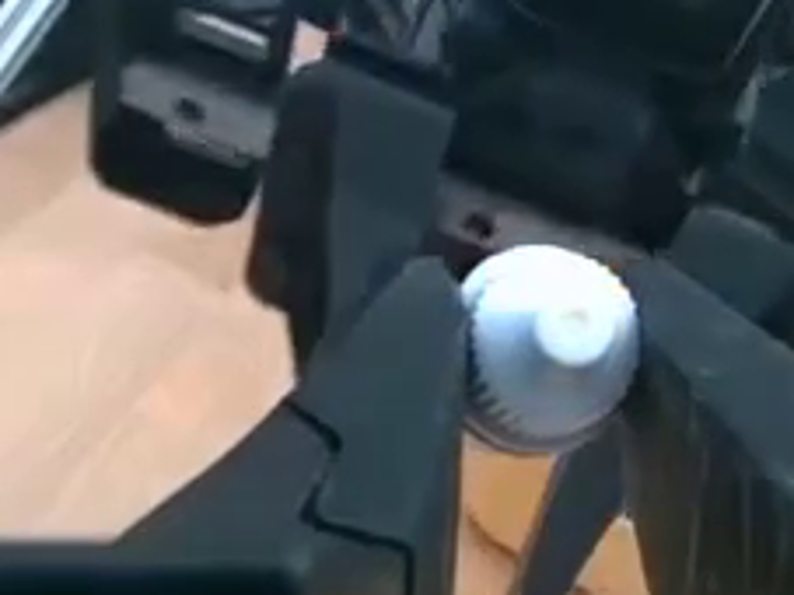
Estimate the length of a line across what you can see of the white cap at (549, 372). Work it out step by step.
True span ~ 1.7 cm
Edges: (549, 246), (549, 453)
Span in pixels = 453 - 246 = 207 px
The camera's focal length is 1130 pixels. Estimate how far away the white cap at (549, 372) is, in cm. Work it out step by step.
Depth = focal length * true span / span in pixels = 1130 * 1.7 / 207 = 9.3 cm
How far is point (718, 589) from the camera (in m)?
0.075
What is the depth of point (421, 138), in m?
0.197
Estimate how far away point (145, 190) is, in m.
0.238
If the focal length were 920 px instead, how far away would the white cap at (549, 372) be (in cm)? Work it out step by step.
Depth = focal length * true span / span in pixels = 920 * 1.7 / 207 = 7.6 cm
